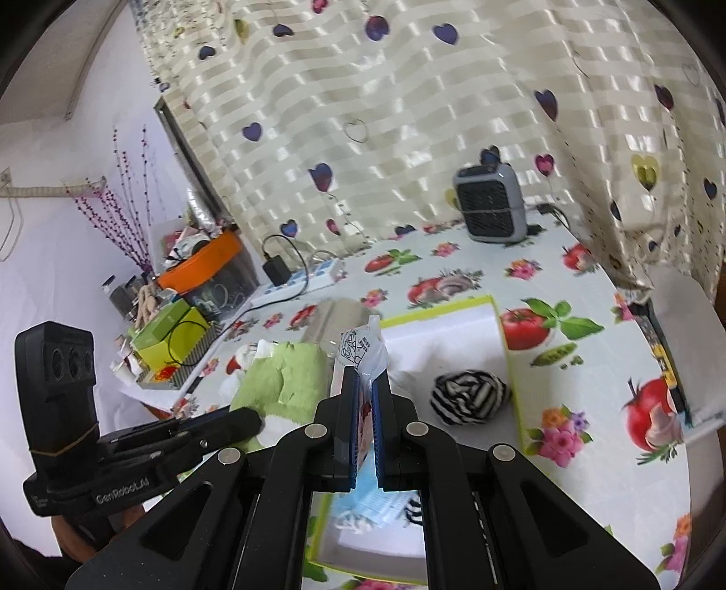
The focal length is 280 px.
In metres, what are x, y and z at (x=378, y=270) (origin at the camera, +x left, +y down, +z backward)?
(-0.034, -0.068, -0.554)

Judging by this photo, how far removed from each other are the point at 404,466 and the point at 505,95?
59.5 centimetres

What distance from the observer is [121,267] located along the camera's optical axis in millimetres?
905

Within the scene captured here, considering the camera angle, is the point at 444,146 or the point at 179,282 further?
the point at 179,282

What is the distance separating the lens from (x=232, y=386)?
0.37 m

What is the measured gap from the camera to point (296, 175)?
22.84 inches

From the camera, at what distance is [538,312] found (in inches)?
10.87

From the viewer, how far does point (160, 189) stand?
73.0cm

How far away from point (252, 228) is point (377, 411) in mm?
713

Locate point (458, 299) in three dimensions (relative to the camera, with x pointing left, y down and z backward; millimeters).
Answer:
(-132, -7, -366)

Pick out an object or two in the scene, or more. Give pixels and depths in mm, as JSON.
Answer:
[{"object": "black-and-white striped rolled cloth", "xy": [468, 397], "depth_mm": 209}]

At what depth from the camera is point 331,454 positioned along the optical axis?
75mm

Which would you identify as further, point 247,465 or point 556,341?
point 556,341

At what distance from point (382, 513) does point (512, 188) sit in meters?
0.43

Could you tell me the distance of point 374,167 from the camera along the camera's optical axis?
52.8cm

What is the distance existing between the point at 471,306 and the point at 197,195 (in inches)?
32.12

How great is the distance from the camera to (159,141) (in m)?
0.61
